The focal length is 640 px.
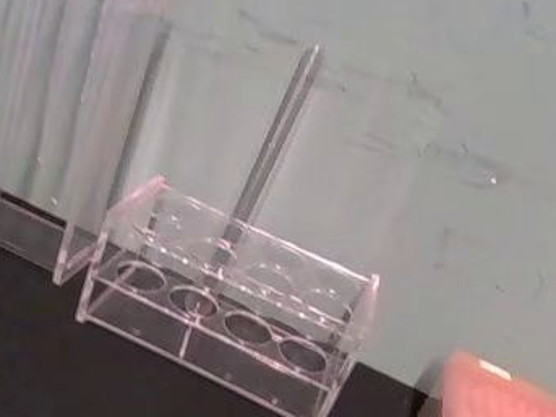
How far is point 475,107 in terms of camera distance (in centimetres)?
37.1

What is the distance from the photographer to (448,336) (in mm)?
420

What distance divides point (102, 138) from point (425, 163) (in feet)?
0.69

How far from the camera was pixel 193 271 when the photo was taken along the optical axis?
431 mm

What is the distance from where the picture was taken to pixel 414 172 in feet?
1.28

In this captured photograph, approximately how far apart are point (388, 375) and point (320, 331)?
5.6 centimetres

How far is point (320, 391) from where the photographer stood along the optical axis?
37.9 centimetres

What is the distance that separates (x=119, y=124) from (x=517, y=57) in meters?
0.24

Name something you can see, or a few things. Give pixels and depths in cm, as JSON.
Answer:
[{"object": "low tube rack", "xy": [229, 317], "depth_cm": 41.4}]

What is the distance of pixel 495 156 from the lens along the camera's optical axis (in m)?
0.38

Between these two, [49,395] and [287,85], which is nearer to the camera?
[49,395]

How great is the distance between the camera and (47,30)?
41.0 cm

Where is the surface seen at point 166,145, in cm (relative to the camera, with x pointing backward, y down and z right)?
(-42.4, -4.2, -7.5)

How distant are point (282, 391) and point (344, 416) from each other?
4.2 centimetres

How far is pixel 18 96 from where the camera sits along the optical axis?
0.43 metres

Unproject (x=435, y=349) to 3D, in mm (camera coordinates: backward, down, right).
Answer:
(-425, 93, 103)
